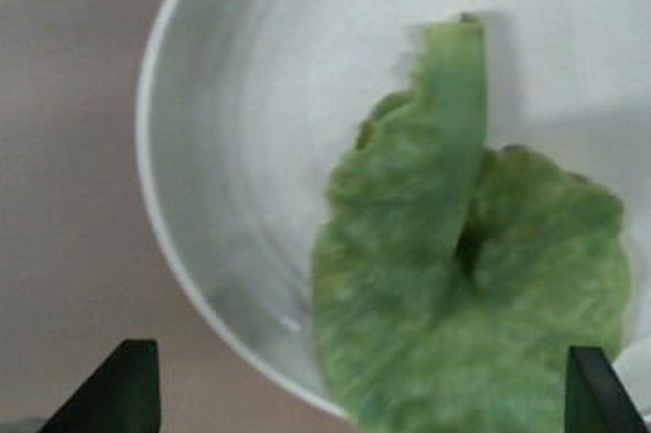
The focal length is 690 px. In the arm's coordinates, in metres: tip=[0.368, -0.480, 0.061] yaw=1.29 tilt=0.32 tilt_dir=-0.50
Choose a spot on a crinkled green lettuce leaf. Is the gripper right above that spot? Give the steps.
Crinkled green lettuce leaf: at (469, 261)
Spot straight below the gripper: (383, 261)
Offset right in the image ≈ 0.026 m
Offset up in the image ≈ -0.005 m
Image right, in the arm's axes = (cos(yaw), sin(yaw)) = (cos(1.29), sin(1.29)) = (0.277, 0.961)
Image up, in the arm's axes = (-sin(yaw), cos(yaw)) = (-0.961, 0.277)
Move = offset right * image right + offset up * image up = 0.026 * (0.277, 0.961) + (-0.005) * (-0.961, 0.277) = (0.012, 0.024) m
Goal = tip + move = (0.368, -0.480) + (0.012, 0.024) = (0.380, -0.456) m
Distance to move = sqrt(0.012^2 + 0.024^2) = 0.027 m
Lined up (within 0.02 m)? 0.027 >= 0.02, so no
